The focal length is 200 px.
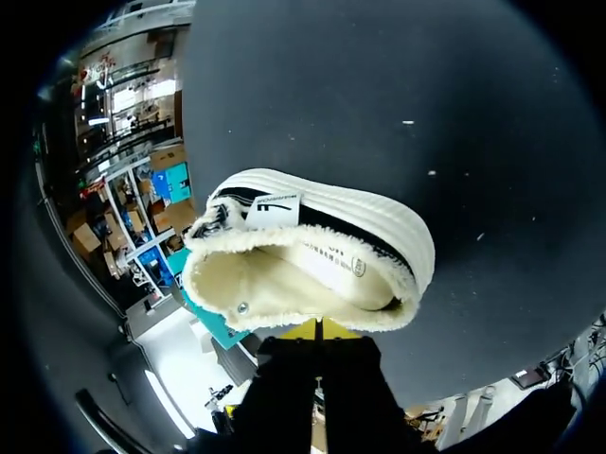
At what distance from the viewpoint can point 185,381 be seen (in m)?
2.177

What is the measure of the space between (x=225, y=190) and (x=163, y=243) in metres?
3.155

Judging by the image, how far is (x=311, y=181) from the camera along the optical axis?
0.157 metres

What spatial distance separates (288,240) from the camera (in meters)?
0.105

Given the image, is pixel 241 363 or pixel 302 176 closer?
pixel 302 176

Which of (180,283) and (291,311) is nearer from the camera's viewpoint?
(291,311)

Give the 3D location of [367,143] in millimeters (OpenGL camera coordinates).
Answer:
(32, 62, -111)

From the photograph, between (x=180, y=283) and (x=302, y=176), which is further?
(x=180, y=283)

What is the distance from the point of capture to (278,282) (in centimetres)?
16.5

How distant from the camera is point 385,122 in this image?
0.096 m

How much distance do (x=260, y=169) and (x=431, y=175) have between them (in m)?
0.152

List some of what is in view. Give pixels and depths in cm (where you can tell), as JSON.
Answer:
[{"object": "tongue", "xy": [270, 211], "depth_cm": 12.4}, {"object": "pale insole", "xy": [331, 268]}]

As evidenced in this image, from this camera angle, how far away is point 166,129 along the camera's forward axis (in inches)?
67.46

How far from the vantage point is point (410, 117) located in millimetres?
85

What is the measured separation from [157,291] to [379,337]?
13.032ft

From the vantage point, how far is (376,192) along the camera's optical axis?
0.124 m

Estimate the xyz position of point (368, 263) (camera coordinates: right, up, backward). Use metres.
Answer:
(0.026, -0.011, -0.097)

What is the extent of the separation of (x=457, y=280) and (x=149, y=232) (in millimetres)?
3163
